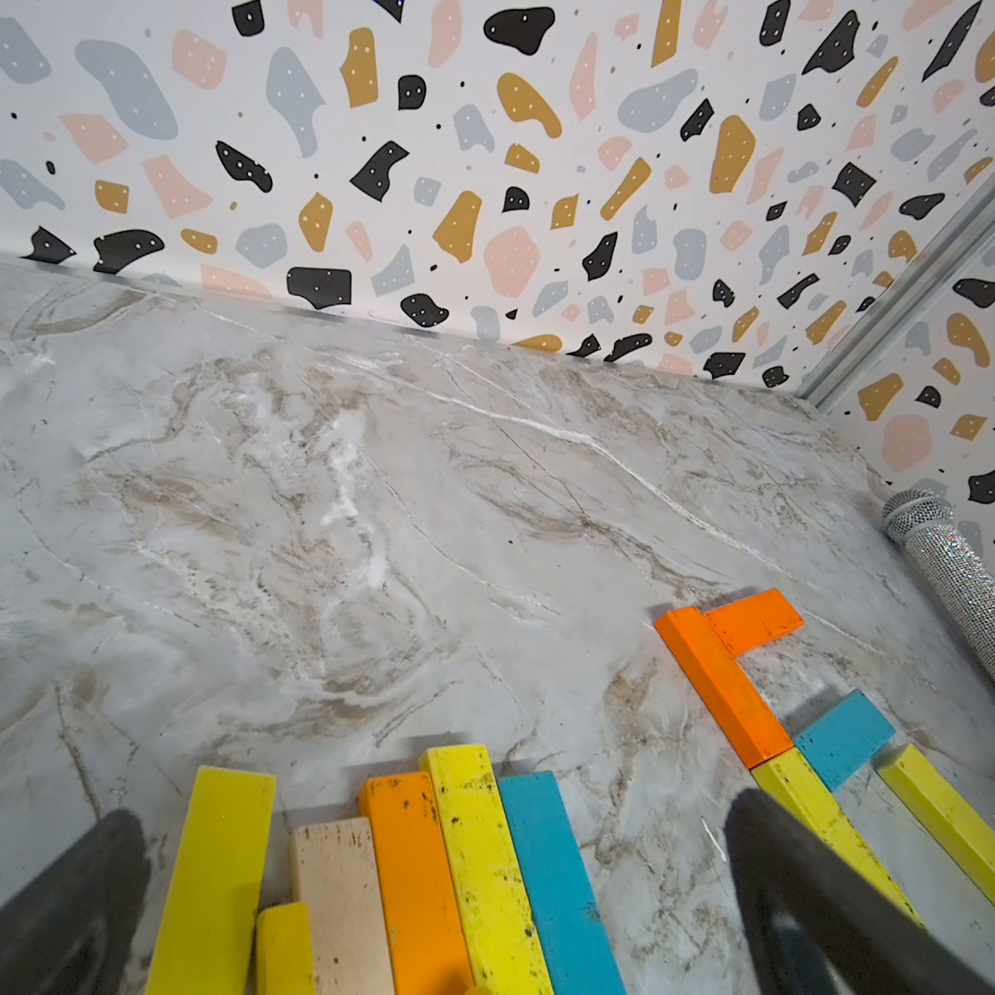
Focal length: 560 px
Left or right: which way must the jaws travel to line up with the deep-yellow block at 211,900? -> left
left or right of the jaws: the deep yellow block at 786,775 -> right
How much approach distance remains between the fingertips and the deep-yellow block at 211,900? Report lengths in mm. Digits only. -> 50
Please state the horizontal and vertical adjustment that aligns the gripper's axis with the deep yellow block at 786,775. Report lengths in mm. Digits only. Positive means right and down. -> 198, 162
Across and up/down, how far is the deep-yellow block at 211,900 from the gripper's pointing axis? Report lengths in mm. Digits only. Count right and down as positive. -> -68, 102
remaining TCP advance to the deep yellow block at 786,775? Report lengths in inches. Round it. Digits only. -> 6
